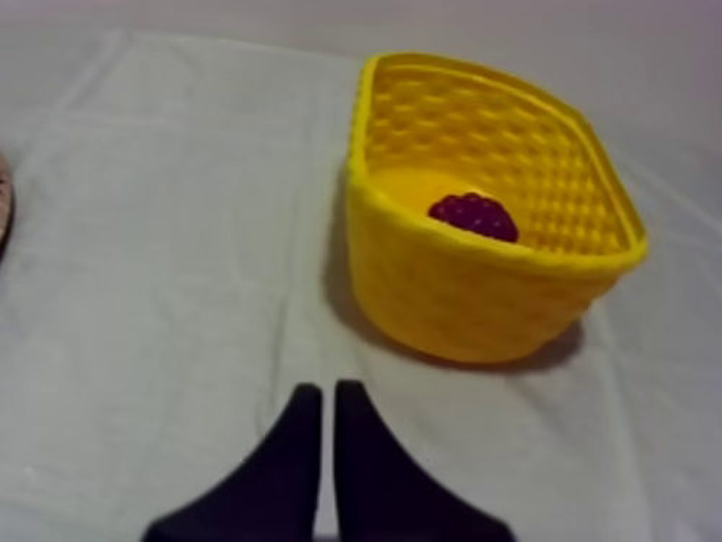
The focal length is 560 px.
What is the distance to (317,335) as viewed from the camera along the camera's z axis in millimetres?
335

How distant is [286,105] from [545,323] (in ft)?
1.072

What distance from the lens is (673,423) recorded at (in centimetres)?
33.5

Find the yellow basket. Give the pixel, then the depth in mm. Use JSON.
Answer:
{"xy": [486, 310], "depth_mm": 288}

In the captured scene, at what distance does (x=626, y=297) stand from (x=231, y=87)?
407 mm

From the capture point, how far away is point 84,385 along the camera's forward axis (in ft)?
0.909

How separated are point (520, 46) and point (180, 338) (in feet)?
1.643

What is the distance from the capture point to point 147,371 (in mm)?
293

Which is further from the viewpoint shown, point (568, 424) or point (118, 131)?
point (118, 131)

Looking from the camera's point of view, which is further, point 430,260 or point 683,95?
point 683,95

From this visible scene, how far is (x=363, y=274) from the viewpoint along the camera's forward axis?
0.309 m

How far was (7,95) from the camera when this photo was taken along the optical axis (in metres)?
0.451

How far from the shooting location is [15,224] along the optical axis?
0.345 meters

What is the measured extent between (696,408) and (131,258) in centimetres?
41.0

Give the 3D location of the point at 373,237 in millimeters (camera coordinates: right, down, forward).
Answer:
(6, -17, 277)

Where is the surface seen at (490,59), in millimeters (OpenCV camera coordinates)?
(150, -244, 604)

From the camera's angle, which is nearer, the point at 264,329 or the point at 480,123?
the point at 264,329

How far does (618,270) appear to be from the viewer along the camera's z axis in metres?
0.276
